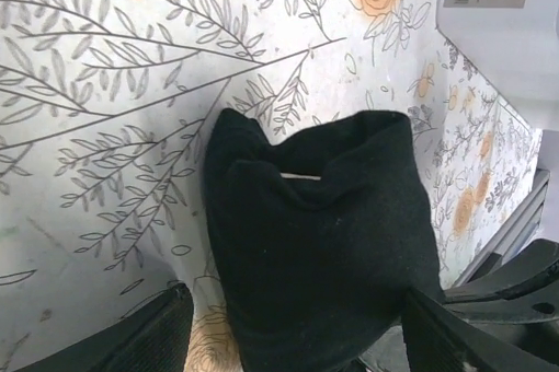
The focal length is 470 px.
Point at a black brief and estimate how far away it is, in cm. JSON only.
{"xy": [320, 242], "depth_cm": 12.3}
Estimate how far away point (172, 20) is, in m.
0.123
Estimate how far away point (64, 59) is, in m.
0.104
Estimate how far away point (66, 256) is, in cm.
11.7
